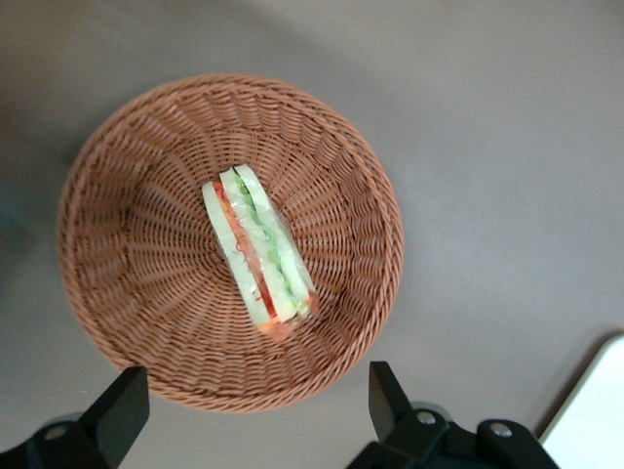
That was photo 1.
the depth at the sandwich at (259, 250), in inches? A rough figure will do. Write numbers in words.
Eleven inches.
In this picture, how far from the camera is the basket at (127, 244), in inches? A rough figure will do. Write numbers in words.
Fourteen inches.
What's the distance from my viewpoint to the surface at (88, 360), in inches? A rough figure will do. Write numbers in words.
Fifteen inches.
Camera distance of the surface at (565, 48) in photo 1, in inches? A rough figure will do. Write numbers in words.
Fourteen inches.
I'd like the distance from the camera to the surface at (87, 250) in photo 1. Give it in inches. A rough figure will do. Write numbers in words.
Thirteen inches.
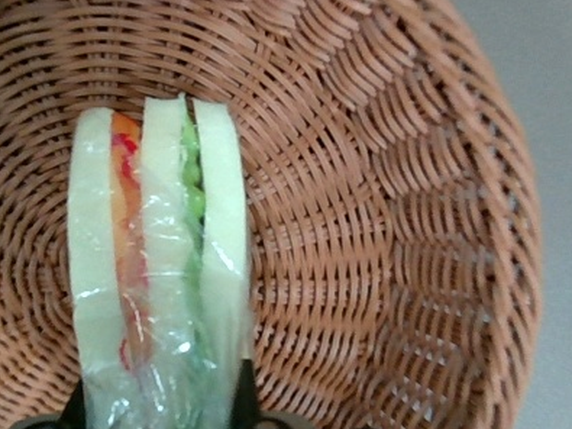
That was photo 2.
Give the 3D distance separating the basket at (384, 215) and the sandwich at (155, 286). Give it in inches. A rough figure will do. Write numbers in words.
Four inches.
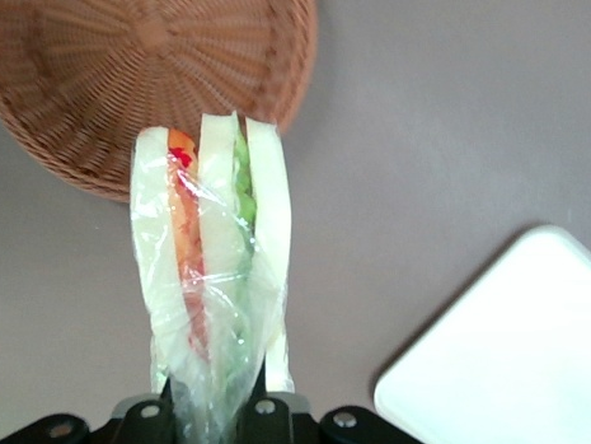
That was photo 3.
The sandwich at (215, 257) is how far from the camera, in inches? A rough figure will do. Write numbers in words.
Six inches.
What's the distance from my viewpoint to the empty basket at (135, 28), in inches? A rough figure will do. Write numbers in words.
Seventeen inches.
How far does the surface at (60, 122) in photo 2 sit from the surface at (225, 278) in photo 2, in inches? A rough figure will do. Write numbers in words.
Four inches.
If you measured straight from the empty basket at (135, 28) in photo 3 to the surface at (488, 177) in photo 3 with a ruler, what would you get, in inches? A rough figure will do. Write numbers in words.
Fourteen inches.
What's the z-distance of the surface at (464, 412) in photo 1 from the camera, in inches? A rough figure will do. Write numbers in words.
Sixteen inches.
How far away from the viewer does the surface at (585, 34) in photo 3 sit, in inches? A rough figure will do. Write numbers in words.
Seventeen inches.
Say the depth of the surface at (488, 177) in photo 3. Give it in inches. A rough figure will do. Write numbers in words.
Nineteen inches.
